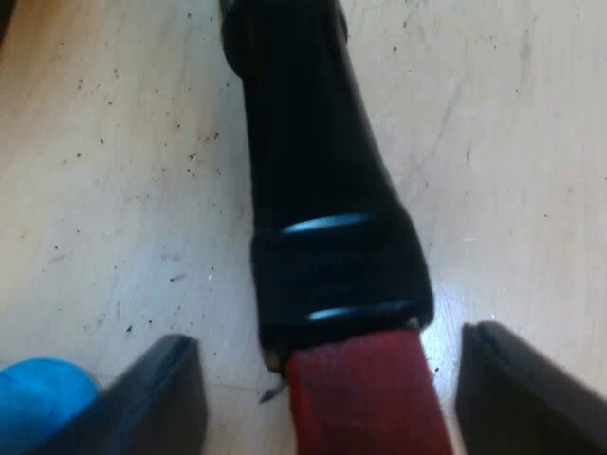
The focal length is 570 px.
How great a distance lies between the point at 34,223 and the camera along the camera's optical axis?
0.24 meters

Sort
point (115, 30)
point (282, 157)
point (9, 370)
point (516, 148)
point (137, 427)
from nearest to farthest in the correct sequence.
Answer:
point (137, 427) < point (282, 157) < point (9, 370) < point (516, 148) < point (115, 30)

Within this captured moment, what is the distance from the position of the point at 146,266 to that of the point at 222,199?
1.64 inches

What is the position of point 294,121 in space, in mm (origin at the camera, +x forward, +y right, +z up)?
(106, -3, 22)

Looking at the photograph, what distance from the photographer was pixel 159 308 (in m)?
0.23

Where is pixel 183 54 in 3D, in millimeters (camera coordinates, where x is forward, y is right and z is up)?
(263, -58, 85)

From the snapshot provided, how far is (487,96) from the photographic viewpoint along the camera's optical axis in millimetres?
249

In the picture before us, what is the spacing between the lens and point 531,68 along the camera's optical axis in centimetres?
25.2

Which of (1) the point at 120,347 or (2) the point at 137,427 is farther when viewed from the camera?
(1) the point at 120,347

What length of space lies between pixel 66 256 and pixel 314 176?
175 millimetres

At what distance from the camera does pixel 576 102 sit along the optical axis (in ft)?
0.81

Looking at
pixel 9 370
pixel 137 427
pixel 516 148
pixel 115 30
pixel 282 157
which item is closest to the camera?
pixel 137 427

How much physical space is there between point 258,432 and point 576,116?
0.602ft

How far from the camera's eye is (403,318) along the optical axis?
0.286 ft

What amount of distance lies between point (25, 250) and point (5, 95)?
0.08 m

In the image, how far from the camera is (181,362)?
10.3 centimetres

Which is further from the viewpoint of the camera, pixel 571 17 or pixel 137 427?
pixel 571 17

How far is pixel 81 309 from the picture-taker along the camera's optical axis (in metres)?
0.23

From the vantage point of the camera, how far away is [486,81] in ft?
0.82

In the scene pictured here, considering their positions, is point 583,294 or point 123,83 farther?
point 123,83

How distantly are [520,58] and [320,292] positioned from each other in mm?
208

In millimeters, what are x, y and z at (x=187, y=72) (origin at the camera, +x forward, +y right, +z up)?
(261, -56, 77)
